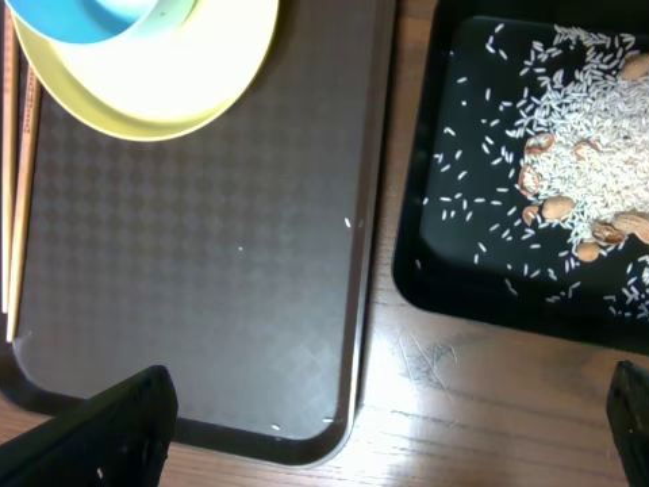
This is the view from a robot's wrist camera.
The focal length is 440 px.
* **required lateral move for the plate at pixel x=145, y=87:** left
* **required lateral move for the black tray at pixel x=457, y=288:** right
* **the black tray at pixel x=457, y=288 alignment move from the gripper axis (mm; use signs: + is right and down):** [48, 77]
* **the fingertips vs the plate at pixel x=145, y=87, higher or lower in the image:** lower
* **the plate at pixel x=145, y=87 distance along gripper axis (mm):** 244
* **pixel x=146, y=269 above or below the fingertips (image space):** above
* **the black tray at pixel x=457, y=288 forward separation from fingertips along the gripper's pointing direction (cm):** 18
